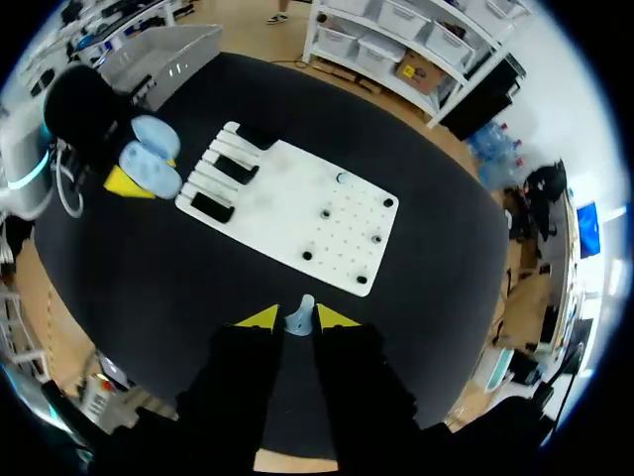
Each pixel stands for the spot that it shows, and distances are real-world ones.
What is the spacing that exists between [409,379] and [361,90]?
67.41 inches

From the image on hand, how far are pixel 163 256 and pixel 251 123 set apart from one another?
0.245 m

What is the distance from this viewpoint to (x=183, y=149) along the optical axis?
279mm

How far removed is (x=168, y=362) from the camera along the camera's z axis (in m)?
0.222

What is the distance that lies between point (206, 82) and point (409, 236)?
1.553 feet

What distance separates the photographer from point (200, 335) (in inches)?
9.40

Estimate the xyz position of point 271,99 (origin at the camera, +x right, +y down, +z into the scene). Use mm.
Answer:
(-58, -233, 315)

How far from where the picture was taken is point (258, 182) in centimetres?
27.7

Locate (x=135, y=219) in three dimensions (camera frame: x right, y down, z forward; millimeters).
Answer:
(-265, -19, 248)

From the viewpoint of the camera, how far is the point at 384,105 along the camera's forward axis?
130.4 cm

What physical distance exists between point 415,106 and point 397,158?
1.578 meters

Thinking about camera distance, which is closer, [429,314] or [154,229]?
[154,229]

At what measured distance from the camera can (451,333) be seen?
281 millimetres

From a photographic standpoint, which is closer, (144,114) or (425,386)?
(425,386)

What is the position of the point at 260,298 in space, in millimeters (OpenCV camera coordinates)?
(-58, 87, 259)

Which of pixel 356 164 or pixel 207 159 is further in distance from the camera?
pixel 356 164

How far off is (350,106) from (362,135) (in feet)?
0.228

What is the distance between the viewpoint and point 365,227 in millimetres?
287

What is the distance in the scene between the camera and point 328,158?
30.6 centimetres

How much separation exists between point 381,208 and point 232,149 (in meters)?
0.238

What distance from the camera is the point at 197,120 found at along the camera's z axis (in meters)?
0.291
